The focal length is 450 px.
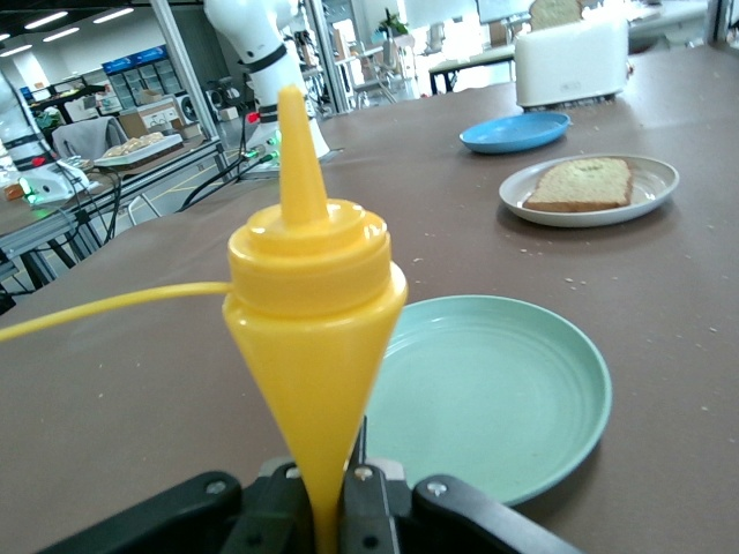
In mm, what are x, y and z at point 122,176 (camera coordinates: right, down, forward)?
(-929, -384, 1650)

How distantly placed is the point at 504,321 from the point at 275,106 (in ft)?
2.74

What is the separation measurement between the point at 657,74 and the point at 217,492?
1.34 metres

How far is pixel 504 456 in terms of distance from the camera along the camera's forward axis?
0.27 meters

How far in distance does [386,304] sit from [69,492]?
355 mm

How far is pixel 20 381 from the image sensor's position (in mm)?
483

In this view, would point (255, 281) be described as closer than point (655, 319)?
Yes

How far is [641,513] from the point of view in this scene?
226 mm

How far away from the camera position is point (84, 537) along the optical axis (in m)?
0.09

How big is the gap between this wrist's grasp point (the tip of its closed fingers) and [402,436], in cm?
14.4

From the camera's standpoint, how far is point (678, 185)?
537mm

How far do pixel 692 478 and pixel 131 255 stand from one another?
804 mm

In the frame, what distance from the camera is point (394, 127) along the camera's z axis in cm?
121.8

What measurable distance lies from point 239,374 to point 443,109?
110.7 cm

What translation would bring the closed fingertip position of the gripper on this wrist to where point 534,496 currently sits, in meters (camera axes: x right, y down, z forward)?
(0.092, 0.050, 0.060)

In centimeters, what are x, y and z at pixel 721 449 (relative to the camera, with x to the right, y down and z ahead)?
(19.3, 9.4, 24.5)

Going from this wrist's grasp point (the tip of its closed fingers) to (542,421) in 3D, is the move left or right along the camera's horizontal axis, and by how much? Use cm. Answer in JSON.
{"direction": "right", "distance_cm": 11.8}

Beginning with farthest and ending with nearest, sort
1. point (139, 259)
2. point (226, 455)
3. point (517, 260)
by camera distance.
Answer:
1. point (139, 259)
2. point (517, 260)
3. point (226, 455)

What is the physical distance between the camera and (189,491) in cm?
10.9

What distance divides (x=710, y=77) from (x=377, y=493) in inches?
47.04

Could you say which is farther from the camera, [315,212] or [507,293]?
[507,293]

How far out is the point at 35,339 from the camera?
0.57m

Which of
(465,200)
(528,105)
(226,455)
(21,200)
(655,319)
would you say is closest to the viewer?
(226,455)

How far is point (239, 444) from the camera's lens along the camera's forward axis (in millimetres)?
331

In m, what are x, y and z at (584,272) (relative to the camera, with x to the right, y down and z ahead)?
(0.202, -0.006, 0.423)

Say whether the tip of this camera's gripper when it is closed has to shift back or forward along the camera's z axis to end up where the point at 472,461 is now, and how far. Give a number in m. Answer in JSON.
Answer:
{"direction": "forward", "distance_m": 0.104}

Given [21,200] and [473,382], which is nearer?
[473,382]
